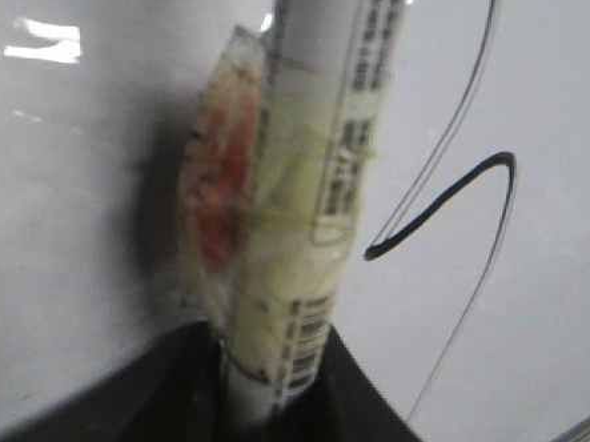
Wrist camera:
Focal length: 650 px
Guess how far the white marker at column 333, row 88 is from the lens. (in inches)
2.4 in
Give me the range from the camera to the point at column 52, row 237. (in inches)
3.9 in
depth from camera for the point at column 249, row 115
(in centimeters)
8.2 cm
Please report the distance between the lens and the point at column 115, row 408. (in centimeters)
11.9 cm
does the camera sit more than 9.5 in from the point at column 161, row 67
no
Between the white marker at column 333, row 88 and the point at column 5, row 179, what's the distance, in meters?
0.054 m
